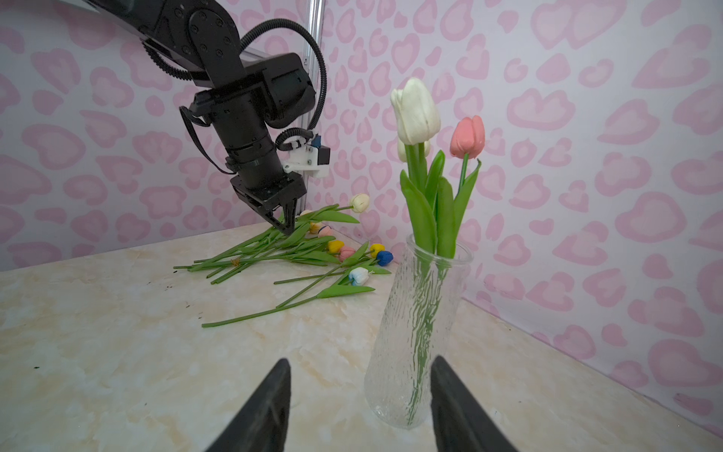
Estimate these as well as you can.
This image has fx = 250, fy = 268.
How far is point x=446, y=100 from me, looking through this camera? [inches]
About 21.5 inches from the camera.
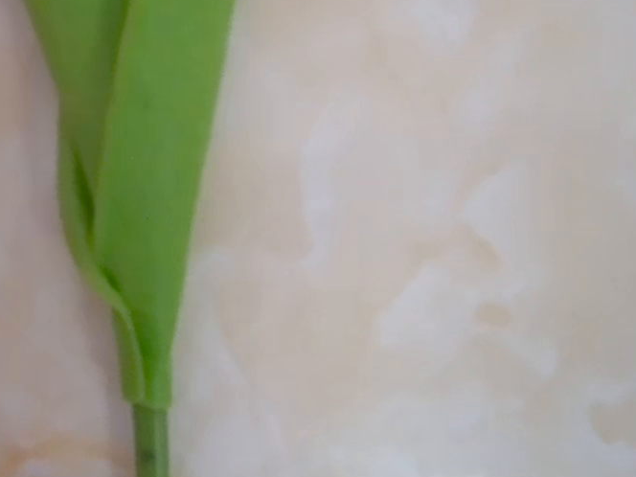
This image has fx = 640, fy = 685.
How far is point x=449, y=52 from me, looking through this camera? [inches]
About 3.5 inches from the camera.
